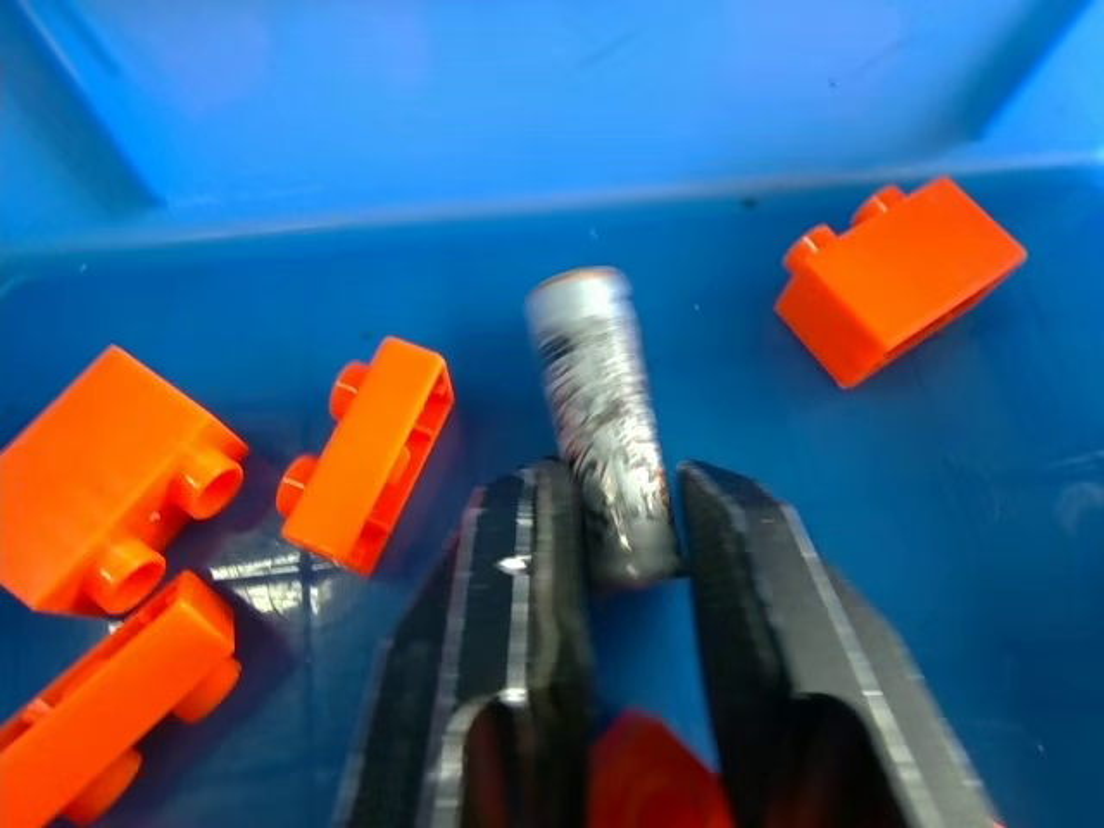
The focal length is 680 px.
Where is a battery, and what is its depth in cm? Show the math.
Location: (601, 414)
Endpoints: (557, 438), (655, 417)
Size in pixels = √((655 − 557)² + (438 − 417)²) = 100 px
Physical size ≈ 1.4 cm
Distance from the camera = focal length × physical size / size in pixels = 680 × 1.4 / 100 = 9.5 cm
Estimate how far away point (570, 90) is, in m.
0.101
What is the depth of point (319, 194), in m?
0.111
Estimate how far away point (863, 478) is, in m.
0.103
